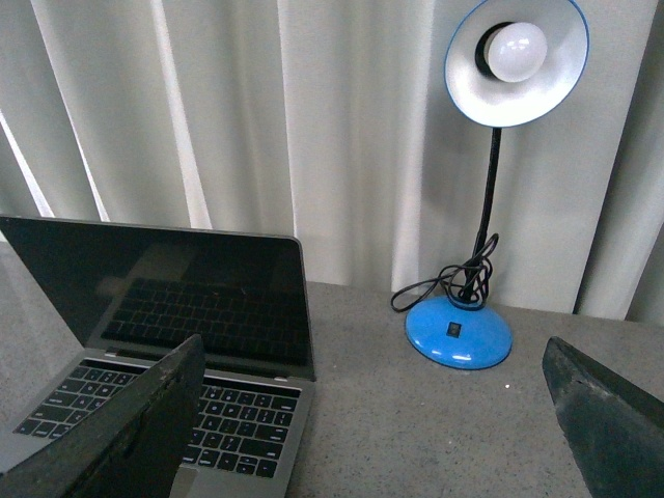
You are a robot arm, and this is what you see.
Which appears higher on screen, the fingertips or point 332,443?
the fingertips
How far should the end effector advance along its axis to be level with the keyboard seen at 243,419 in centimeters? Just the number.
21.1
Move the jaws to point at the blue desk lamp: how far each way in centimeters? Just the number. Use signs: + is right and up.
[+15.2, +4.3]
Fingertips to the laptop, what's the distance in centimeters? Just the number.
35.1
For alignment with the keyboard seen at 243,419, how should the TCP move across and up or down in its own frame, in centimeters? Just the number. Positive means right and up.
[-10.3, -29.8]
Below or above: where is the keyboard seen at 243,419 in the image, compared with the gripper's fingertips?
below
